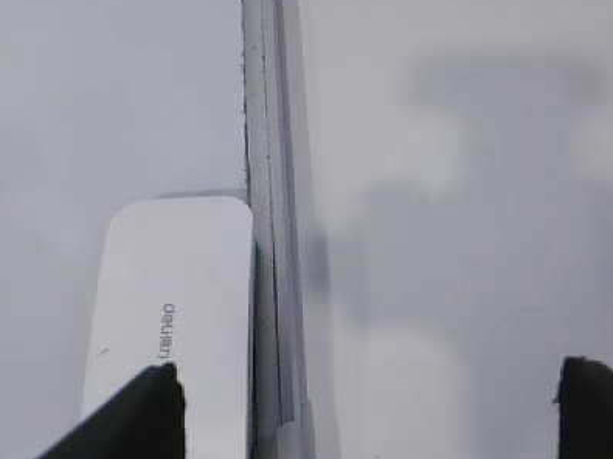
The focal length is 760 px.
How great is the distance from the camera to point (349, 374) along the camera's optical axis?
329mm

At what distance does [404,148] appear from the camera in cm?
38.5

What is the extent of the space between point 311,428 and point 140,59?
222 mm

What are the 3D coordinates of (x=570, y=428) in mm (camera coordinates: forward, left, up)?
(109, -39, -29)

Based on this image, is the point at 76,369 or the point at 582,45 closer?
the point at 76,369

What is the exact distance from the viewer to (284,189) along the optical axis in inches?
14.69

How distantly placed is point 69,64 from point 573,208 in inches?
10.78

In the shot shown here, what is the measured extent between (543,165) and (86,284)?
22.6cm

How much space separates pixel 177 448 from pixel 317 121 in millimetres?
296

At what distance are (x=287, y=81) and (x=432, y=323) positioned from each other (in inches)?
6.20

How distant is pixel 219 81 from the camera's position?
0.409 m

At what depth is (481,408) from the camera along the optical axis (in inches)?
12.44

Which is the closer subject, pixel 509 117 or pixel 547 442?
pixel 547 442

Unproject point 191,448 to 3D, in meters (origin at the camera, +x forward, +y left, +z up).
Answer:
(0.280, 0.041, -0.080)

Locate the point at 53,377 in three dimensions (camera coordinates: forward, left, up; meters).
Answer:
(0.335, 0.107, -0.063)

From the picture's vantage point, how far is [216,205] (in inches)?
13.35

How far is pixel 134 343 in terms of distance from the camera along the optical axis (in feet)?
0.991

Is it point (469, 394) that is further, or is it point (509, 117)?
point (509, 117)

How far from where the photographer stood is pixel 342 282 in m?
0.351

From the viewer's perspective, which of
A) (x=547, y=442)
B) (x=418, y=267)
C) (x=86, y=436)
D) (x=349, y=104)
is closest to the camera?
(x=86, y=436)

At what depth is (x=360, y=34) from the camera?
42.5cm

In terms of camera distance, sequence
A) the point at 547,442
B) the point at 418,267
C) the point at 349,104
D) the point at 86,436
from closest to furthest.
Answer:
the point at 86,436, the point at 547,442, the point at 418,267, the point at 349,104

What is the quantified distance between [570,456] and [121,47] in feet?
1.217
